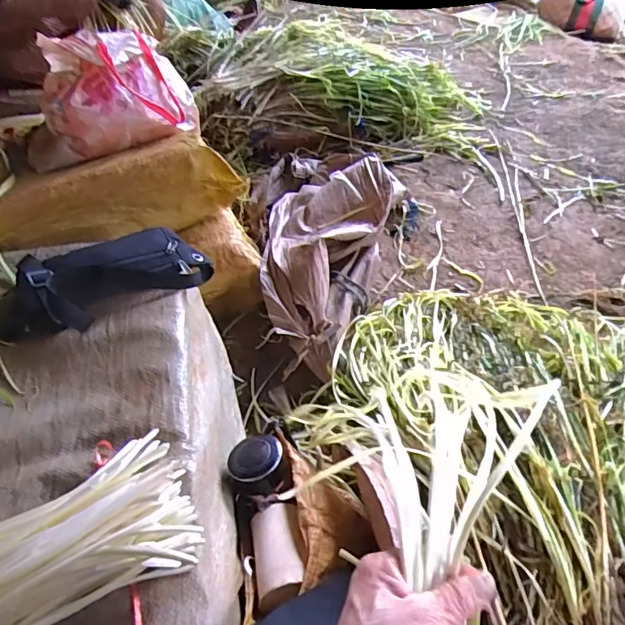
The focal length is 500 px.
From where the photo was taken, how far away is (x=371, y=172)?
1.07 m

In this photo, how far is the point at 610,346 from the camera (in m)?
0.82

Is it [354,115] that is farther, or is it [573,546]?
[354,115]

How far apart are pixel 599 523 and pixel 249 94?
1.11 meters

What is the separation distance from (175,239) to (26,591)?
0.47 meters

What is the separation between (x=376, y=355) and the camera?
829 millimetres

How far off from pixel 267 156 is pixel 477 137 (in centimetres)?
57.3

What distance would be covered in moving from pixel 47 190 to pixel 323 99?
73.5cm

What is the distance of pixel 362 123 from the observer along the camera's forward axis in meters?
1.27

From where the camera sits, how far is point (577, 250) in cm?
104.3

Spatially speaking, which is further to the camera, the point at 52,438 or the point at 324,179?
the point at 324,179

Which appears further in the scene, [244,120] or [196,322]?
[244,120]

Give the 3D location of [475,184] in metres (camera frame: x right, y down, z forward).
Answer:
(0.397, -0.310, 1.209)

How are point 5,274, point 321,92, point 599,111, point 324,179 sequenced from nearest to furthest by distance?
1. point 5,274
2. point 324,179
3. point 321,92
4. point 599,111

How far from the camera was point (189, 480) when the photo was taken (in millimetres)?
519

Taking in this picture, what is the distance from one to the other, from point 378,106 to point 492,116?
36.8cm

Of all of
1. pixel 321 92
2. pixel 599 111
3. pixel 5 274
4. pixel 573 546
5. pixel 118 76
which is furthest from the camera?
pixel 599 111

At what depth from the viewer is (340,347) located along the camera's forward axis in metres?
0.85

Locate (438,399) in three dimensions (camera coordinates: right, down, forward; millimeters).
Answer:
(178, 123, 703)

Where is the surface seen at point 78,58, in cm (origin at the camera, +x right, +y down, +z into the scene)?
(-36.2, -39.3, 76.9)

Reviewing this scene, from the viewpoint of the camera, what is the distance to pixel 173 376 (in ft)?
1.97

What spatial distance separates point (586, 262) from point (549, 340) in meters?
0.31

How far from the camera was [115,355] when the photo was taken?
0.62 metres
